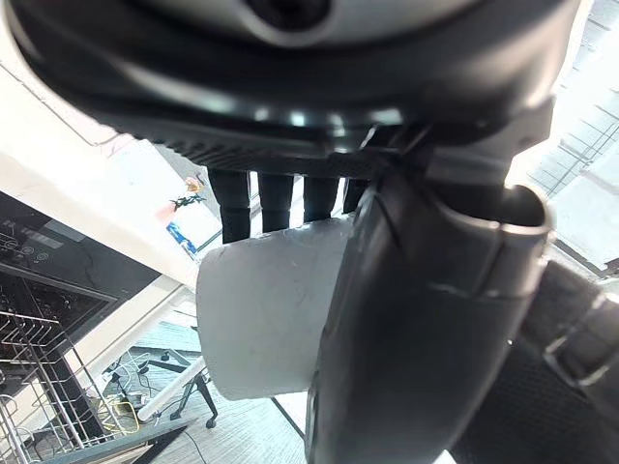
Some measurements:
The point at x=135, y=267 is at a depth of 61.0 centimeters.
Looking through the camera, the point at x=417, y=396 is about 5.8 centimeters away.
Seen from the camera, of the point at x=307, y=333 and the point at x=357, y=395 the further one is the point at x=307, y=333.
The z-distance from the camera to the point at x=23, y=196 is 34.6 centimeters.
The z-distance from the camera to the point at x=325, y=346 is 7.1 centimeters.
